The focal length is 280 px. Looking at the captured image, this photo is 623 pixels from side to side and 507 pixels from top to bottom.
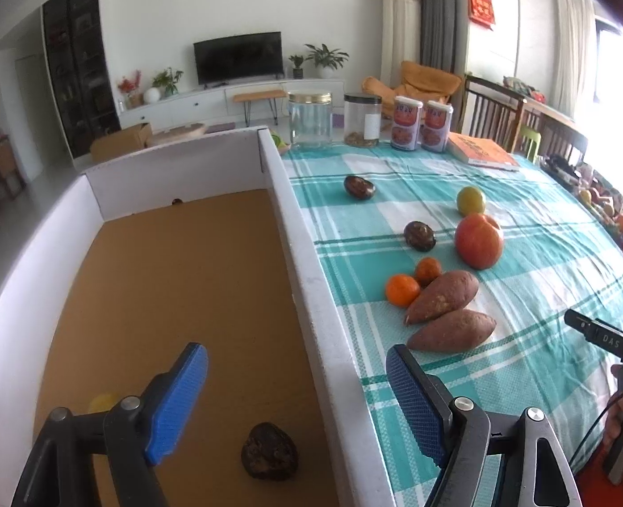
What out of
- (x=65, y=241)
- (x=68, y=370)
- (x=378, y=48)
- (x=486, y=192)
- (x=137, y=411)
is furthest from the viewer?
(x=378, y=48)

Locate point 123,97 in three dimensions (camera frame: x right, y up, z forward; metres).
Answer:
(-1.894, 1.672, 2.027)

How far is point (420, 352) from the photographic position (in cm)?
22.3

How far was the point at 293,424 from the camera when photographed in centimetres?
16.8

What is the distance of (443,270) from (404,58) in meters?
2.754

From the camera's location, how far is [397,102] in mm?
517

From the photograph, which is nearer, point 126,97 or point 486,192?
point 486,192

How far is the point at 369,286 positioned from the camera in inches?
10.98

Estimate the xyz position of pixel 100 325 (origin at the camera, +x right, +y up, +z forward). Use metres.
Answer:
(-0.218, -0.071, 0.217)

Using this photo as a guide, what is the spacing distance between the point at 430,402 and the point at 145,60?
3182mm

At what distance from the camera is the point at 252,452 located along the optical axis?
13.7 cm

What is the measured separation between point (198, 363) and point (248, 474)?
0.108 metres

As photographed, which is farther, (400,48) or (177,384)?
(400,48)

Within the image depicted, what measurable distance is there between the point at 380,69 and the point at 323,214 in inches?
114.85

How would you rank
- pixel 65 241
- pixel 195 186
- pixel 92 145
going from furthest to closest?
pixel 92 145
pixel 195 186
pixel 65 241

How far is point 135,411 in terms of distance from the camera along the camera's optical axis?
0.059 metres

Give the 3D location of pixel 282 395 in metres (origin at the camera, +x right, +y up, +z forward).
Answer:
(-0.021, -0.105, 0.185)

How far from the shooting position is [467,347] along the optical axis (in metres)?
0.205

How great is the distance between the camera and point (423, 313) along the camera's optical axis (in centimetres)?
22.7

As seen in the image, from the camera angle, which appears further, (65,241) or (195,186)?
(195,186)

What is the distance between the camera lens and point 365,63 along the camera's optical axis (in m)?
2.379

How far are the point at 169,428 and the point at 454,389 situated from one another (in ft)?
0.725

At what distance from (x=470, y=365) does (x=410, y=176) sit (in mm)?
363
